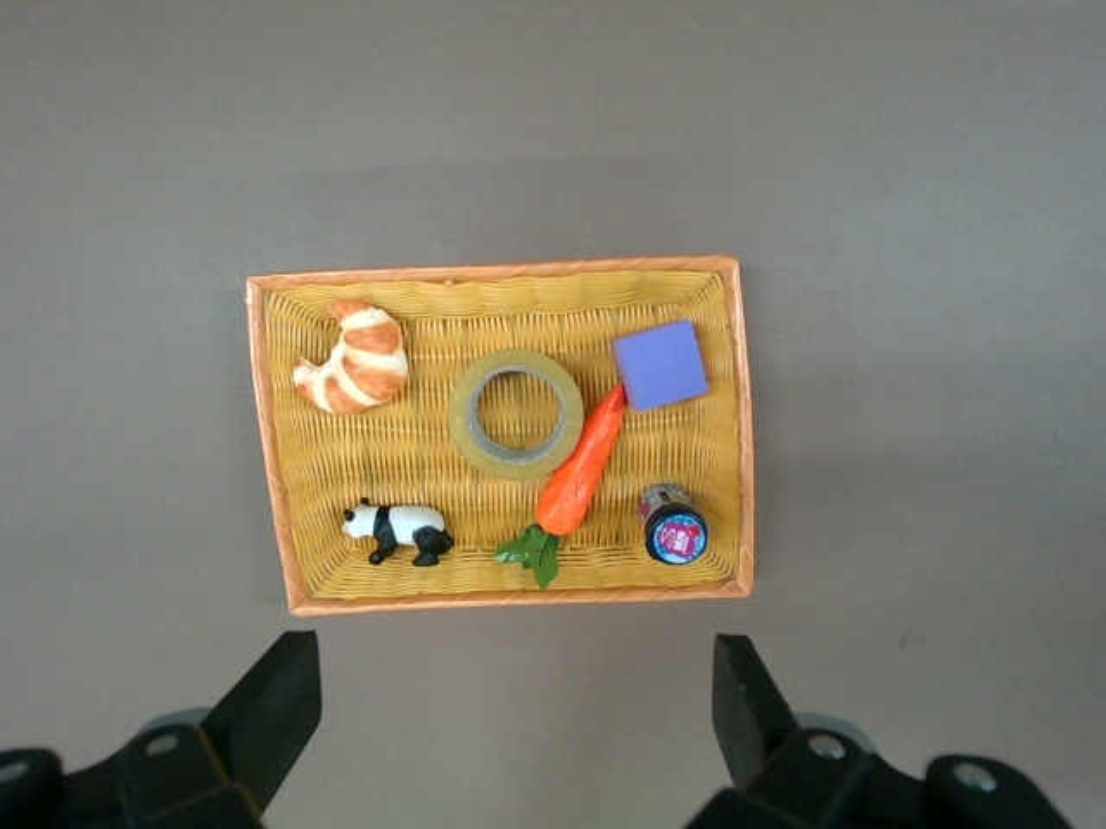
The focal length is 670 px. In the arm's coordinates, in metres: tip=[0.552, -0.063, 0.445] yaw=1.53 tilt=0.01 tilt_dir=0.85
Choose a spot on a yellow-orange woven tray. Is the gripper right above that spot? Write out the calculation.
Yellow-orange woven tray: at (277, 432)
Going straight down, the gripper lands at: (543, 451)
Error right in the image ≈ -0.219 m
Error up in the image ≈ 0.022 m
Image right, in the arm's axes = (cos(yaw), sin(yaw)) = (cos(1.53), sin(1.53)) = (0.041, 0.999)
Image up, in the arm's axes = (-sin(yaw), cos(yaw)) = (-0.999, 0.041)
Move = error right × image right + error up × image up = -0.219 × (0.041, 0.999) + 0.022 × (-0.999, 0.041) = (-0.031, -0.218) m
Goal = tip + move = (0.552, -0.063) + (-0.031, -0.218) = (0.521, -0.281) m
Distance to move = √((-0.031)² + (-0.218)²) = 0.220 m
Lined up (within 0.02 m)? 0.220 ≥ 0.02, so no
